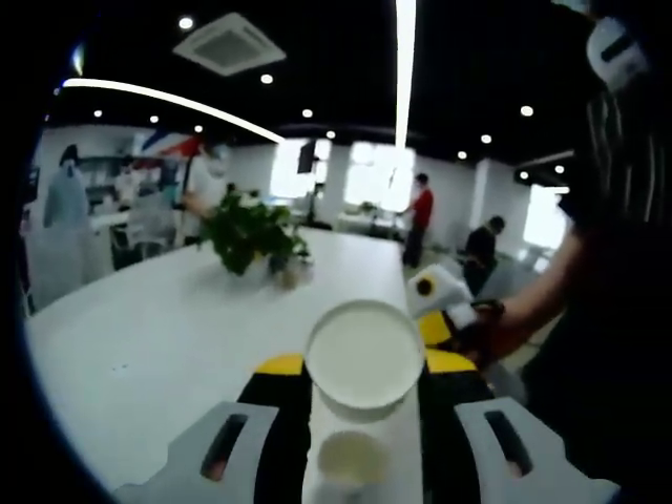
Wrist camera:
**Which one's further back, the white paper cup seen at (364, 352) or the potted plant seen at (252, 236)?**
potted plant

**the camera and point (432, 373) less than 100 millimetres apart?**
yes

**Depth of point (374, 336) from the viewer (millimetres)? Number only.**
98

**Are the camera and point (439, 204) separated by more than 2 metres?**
yes

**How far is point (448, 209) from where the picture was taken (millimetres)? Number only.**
4809

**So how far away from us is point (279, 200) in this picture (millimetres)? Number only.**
5060

